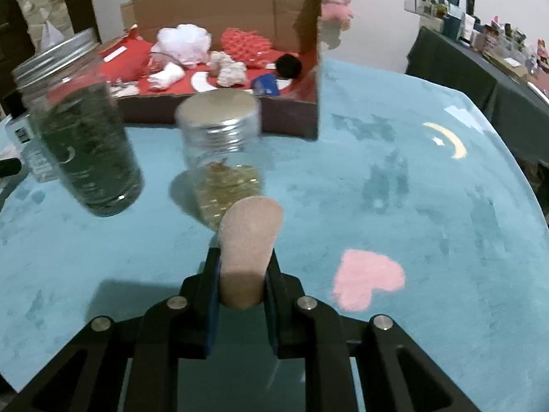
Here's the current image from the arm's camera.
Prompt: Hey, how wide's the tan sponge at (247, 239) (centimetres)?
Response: 2.6

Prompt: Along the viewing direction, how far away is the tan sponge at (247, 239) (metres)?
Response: 0.116

